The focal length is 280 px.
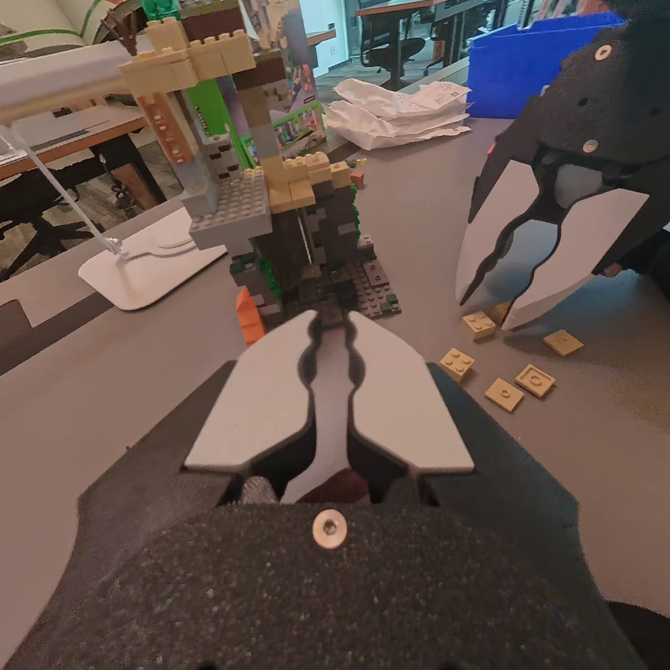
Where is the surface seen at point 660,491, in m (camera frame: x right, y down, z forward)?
(0.155, 0.075, 0.134)

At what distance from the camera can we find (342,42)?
4.977 m

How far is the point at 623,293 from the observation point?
210 millimetres

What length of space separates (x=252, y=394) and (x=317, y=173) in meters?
0.178

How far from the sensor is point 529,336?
0.654ft

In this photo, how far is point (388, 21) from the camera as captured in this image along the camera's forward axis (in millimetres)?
2540

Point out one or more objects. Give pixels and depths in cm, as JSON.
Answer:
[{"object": "white stand", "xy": [145, 268], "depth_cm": 32.8}, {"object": "set box", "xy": [297, 119], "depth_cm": 47.9}, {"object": "blue bin", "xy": [514, 68], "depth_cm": 42.6}]

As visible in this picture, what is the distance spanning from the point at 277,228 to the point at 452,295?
159 mm

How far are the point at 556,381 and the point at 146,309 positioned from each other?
352 mm

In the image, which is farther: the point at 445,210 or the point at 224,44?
the point at 445,210

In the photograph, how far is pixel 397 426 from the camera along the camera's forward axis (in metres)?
0.072

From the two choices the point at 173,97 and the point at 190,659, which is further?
the point at 173,97

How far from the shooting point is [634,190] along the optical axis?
0.141 metres

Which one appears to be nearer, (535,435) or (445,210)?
(535,435)

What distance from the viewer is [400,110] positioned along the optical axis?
44.7 centimetres

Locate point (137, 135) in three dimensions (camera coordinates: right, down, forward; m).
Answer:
(-2.503, -2.529, 3.565)

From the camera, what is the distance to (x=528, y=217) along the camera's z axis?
0.177 metres

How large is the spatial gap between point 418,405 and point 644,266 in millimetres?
256
